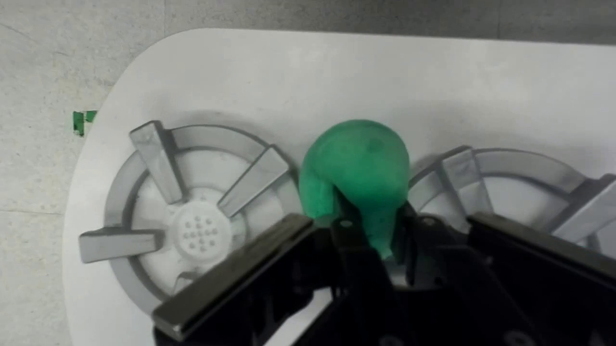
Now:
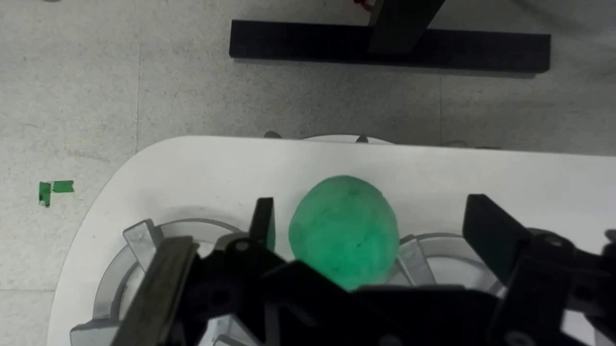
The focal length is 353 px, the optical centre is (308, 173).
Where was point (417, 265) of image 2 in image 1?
[469, 181]
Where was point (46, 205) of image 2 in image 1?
[80, 135]
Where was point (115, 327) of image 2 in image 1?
[126, 237]
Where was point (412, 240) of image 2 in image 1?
[466, 151]
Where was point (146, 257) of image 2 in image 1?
[155, 164]
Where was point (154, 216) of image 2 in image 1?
[164, 120]
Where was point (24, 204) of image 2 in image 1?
[60, 133]
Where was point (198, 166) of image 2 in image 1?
[213, 63]
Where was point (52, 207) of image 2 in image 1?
[86, 137]
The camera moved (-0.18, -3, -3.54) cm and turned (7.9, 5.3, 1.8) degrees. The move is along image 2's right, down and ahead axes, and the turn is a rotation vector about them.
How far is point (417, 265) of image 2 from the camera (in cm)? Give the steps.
Match in image 1: (469, 181)
Lens distortion: small
Without the rotation = (469, 181) rotated by (-7.9, -5.3, -1.8) degrees = (434, 225)
Shift in y = 225 - 265 = -40 px
Pixels from centre = 225 - 173 = 52 px
Depth = (focal length × move down - pixels from centre × move ahead) / shift = (353 × (-3) - 52 × (-3.54)) / (-40) = (-1059 - (-184.08)) / (-40) = -874.92 / (-40) = 21.9 cm
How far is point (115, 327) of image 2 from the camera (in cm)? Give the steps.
Match in image 1: (126, 237)
Lens distortion: small
Without the rotation = (126, 237) rotated by (-7.9, -5.3, -1.8) degrees = (77, 301)
Shift in x = 77 - 115 = -38 px
Pixels from centre = 77 - 308 = -231 px
Depth = (focal length × move right - pixels from centre × move ahead) / shift = (353 × (-0.18) - (-231) × (-3.54)) / (-38) = (-63.54 - 817.74) / (-38) = -881.28 / (-38) = 23.2 cm
